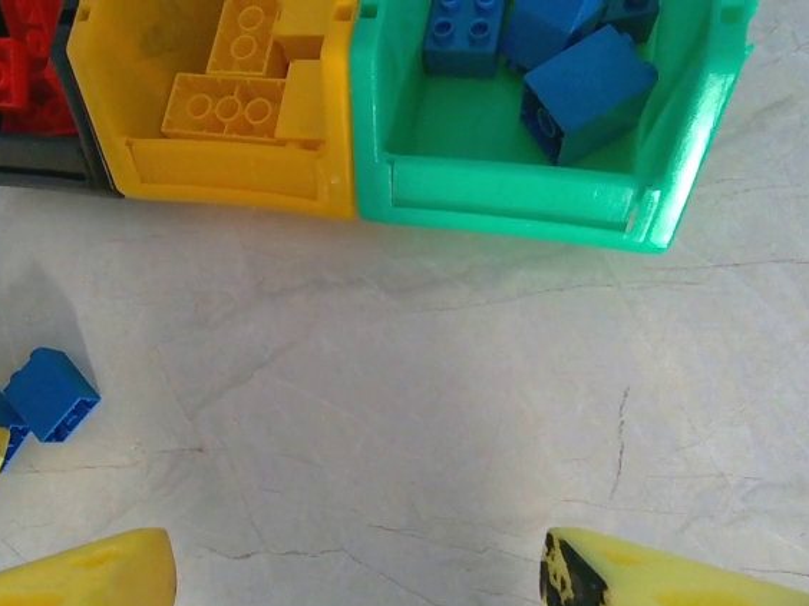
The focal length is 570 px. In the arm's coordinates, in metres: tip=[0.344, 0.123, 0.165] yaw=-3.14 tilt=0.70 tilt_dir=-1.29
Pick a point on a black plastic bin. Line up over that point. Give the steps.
Black plastic bin: pixel (17, 155)
Going straight down, the gripper lands at: (438, 502)
Offset right in the picture ≈ -0.201 m
Offset up in the picture ≈ 0.171 m
Picture right, in the arm's axes = (cos(yaw), sin(yaw)) = (cos(-3.14), sin(-3.14)) = (-1.000, -0.002)
Picture up, in the arm's axes = (-sin(yaw), cos(yaw)) = (0.002, -1.000)
Move = offset right * picture right + offset up * picture up = -0.201 * (-1.000, -0.002) + 0.171 * (0.002, -1.000) = (0.201, -0.171) m
Goal = tip + move = (0.344, 0.123) + (0.201, -0.171) = (0.545, -0.048) m
Length of the move = sqrt(0.201^2 + (-0.171)^2) = 0.264 m
Lined up before the move (within 0.02 m)? 0.264 >= 0.02, so no
